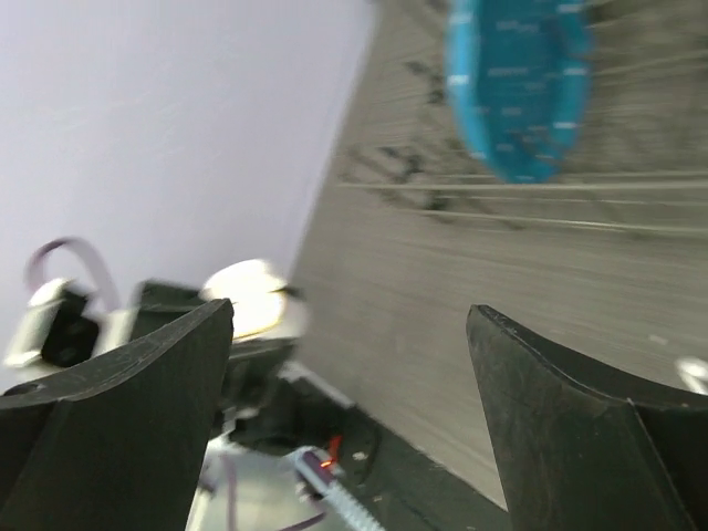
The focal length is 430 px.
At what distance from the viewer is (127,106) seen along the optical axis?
65.1 cm

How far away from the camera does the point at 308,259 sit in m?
0.762

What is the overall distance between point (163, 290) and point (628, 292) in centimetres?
36.9

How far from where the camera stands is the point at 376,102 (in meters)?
0.734

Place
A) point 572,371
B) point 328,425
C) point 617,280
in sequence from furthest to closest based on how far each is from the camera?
point 328,425, point 617,280, point 572,371

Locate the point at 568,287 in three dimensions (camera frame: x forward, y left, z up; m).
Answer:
(0.405, -0.200, -0.021)

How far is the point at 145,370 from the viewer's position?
0.089 metres

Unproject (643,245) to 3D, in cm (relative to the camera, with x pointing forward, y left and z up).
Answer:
(36.7, -24.6, 1.7)

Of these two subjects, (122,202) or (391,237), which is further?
(122,202)

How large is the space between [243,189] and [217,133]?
0.346 ft

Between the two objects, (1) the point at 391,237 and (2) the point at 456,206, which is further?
(1) the point at 391,237

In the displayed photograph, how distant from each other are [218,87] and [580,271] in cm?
62.4

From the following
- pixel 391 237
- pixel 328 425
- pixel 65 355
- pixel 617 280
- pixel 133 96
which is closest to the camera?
pixel 65 355

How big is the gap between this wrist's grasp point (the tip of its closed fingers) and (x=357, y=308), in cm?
47.8

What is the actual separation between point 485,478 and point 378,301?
0.257 m

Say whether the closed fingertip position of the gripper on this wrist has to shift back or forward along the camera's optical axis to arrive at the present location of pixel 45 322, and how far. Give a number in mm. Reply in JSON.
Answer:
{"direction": "forward", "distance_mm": 110}

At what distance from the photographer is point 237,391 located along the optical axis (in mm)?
277

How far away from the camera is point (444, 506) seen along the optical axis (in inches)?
17.21

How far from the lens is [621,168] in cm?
39.9

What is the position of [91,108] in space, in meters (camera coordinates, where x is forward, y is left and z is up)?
(0.624, 0.385, 0.227)

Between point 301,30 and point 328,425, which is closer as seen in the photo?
point 328,425

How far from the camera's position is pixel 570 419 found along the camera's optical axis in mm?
80

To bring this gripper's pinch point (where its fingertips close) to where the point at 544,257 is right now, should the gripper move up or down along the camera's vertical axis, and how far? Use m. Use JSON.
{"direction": "up", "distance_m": 0.026}

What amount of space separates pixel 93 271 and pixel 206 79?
1.172 ft

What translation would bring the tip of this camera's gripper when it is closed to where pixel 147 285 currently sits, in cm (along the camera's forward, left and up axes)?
(14.0, 13.7, 0.4)

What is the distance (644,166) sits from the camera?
383mm

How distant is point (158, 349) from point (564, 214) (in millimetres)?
420
